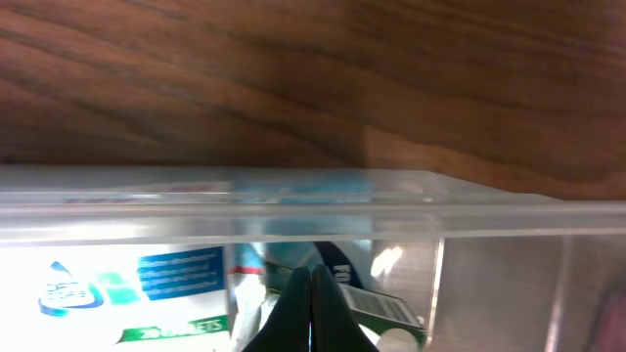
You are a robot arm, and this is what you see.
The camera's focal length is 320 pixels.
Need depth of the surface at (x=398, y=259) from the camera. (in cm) About 17 cm.
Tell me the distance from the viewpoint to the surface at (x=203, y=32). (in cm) About 14 cm.
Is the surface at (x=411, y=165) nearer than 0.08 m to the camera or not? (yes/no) No.
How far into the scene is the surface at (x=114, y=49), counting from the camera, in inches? About 5 in.
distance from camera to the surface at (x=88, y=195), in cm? About 14 cm.
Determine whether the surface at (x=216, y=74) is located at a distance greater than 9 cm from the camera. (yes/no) Yes.
